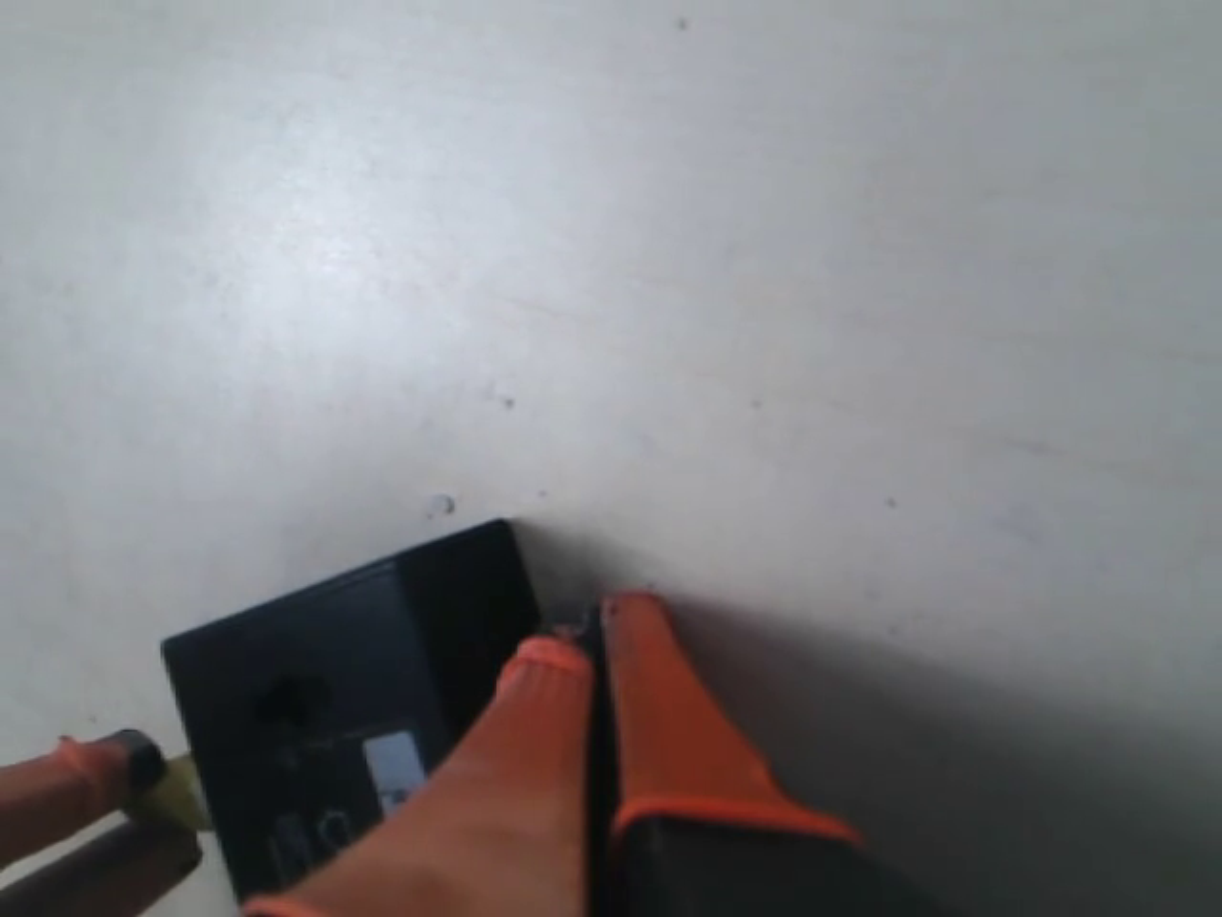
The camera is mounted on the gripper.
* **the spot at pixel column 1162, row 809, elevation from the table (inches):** 0.0
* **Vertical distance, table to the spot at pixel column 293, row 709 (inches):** 1.1
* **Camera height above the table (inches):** 4.1
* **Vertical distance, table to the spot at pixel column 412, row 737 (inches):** 1.1
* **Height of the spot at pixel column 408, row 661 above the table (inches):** 1.1
